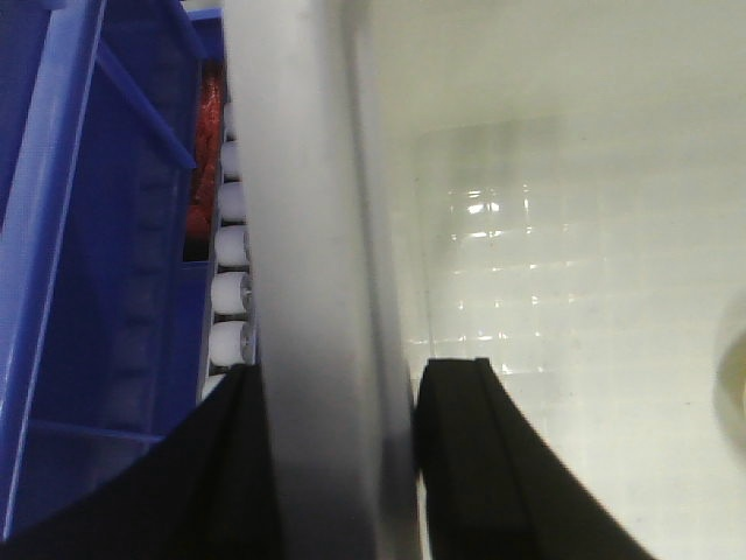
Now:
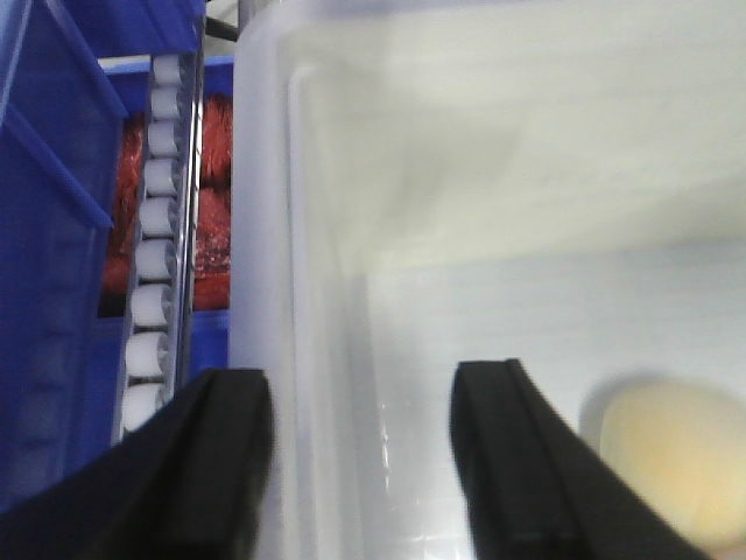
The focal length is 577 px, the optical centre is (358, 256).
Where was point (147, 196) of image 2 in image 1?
[227, 139]
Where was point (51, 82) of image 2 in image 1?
[136, 19]
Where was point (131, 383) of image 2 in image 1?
[216, 321]
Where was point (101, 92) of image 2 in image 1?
[182, 33]
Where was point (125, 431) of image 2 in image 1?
[210, 365]
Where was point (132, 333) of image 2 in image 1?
[215, 273]
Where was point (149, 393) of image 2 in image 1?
[234, 331]
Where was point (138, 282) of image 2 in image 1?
[220, 224]
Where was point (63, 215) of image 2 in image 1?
[149, 155]
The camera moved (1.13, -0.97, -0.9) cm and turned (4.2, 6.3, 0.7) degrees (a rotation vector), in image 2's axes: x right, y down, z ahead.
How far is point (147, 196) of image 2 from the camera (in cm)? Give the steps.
In image 1: (227, 139)
Lens distortion: small
With the camera's turn undone = (227, 139) rotated by (-4.2, -6.3, -0.7) degrees = (159, 182)
Disparity in y = 182 - 196 = -14 px
Pixels from centre = 182 - 256 = -74 px
Depth = (focal length * move down - pixels from centre * move ahead) / disparity = (577 * (-0.97) - (-74) * (-0.9)) / (-14) = (-559.69 - 66.6) / (-14) = -626.29 / (-14) = 44.7 cm
